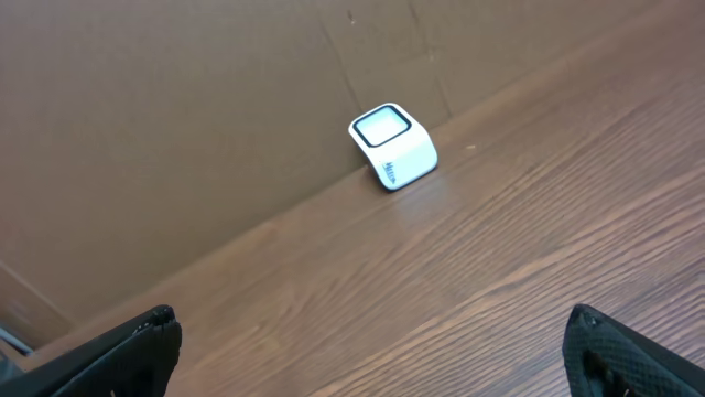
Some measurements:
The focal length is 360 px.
Depth-wise, of the spot at 308,151 and the scanner seen at 392,148, the nearer is the scanner seen at 392,148.
Taking the spot at 89,375 as the reference, the spot at 160,143 is farther away by 501 millimetres.
Of the spot at 323,128 and the spot at 570,170, the camera is closer to the spot at 570,170.
Looking through the camera, the spot at 436,247 is about 378 millimetres away.
The range from the camera to the spot at 507,235 is 346 millimetres.
